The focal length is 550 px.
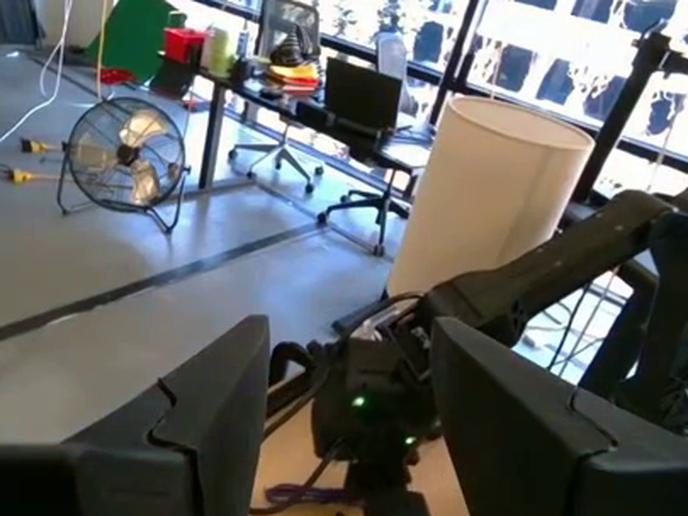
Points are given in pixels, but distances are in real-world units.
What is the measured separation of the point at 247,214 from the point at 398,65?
1.159m

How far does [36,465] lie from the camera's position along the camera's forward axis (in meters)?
0.034

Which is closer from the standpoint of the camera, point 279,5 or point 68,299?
point 68,299

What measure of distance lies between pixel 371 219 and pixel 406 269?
9.215 feet

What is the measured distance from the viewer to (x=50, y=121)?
349.9 cm

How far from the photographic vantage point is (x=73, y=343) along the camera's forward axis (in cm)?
186.1

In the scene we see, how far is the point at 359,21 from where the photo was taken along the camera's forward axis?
3.615 metres

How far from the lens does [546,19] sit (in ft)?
10.314

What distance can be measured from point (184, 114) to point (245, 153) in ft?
1.823

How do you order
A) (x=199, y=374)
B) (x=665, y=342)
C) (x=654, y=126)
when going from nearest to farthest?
1. (x=199, y=374)
2. (x=665, y=342)
3. (x=654, y=126)

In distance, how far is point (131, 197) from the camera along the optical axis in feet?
8.834

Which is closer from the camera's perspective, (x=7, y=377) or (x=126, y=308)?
(x=7, y=377)

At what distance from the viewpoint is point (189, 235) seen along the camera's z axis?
2.741 m

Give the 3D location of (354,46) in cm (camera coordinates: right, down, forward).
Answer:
(6.1, -141.7, 366.1)

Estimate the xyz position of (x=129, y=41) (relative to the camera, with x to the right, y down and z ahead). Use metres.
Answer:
(-1.806, -1.826, 4.433)

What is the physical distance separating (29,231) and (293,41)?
1.582 metres

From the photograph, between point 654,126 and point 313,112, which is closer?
point 313,112

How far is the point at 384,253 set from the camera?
315.2 centimetres

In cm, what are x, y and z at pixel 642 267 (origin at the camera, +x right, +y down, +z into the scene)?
(56.0, 1.7, 108.3)

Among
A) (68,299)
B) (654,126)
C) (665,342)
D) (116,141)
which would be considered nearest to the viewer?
(665,342)

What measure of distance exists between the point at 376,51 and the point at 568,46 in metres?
1.116

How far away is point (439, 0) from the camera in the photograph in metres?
3.361

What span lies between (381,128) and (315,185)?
1.368m
